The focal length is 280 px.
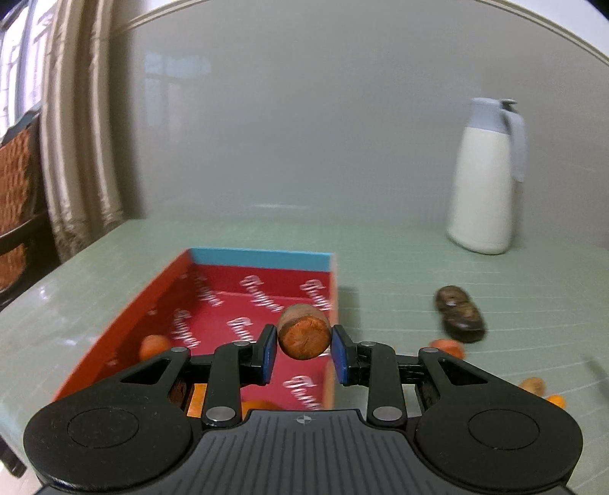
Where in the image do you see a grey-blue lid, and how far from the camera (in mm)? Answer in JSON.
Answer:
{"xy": [487, 117], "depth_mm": 347}

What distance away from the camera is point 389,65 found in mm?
437

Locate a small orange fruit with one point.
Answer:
(154, 347)

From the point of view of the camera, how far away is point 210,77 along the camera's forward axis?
1.647ft

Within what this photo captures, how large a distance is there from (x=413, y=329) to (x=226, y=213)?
0.49 metres

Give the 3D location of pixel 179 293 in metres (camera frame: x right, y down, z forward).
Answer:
(-0.138, 0.034, 0.295)

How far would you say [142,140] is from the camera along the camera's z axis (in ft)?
1.93

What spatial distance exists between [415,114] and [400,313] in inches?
15.76

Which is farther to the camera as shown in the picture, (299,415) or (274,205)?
(274,205)

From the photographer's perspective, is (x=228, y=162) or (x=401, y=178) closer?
(x=401, y=178)

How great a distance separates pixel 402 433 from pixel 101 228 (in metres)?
0.81

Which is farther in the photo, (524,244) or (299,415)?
(524,244)

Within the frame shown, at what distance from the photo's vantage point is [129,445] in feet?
0.14

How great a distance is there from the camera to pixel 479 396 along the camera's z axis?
0.06 m

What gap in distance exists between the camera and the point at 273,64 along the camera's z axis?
18.69 inches

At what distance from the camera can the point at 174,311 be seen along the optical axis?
0.28 metres

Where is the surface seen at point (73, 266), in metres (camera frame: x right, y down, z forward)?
(-0.422, 0.006, 0.396)

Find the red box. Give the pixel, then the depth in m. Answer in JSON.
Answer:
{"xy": [126, 324], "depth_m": 0.204}

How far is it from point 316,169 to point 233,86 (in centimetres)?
25.9

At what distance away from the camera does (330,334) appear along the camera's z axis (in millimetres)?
132
